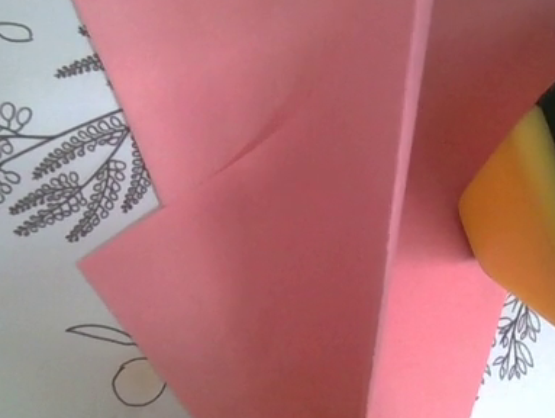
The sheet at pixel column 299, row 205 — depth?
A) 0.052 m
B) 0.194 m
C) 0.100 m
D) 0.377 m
C)
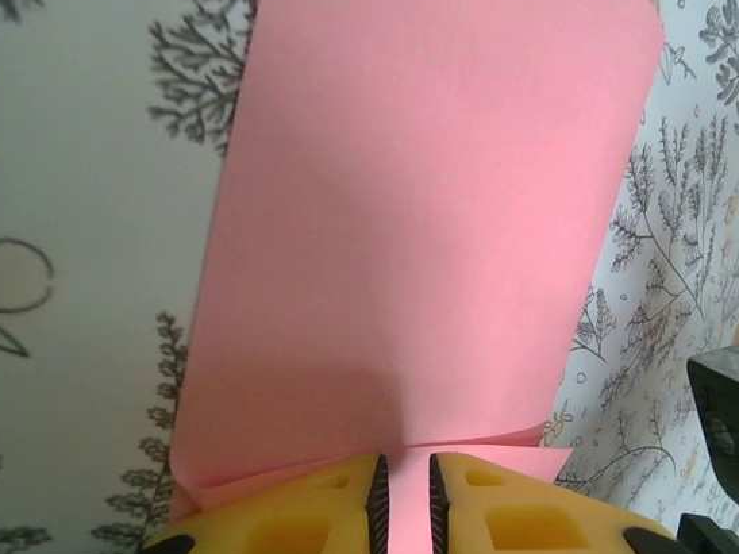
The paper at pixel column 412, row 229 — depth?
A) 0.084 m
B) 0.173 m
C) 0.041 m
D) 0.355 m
A)
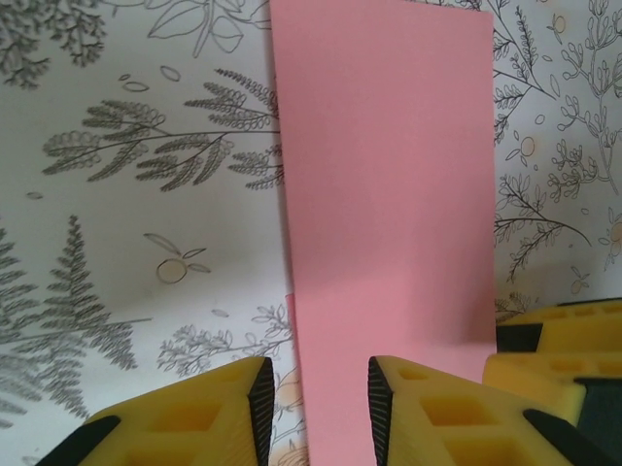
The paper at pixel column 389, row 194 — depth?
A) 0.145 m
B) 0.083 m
A)
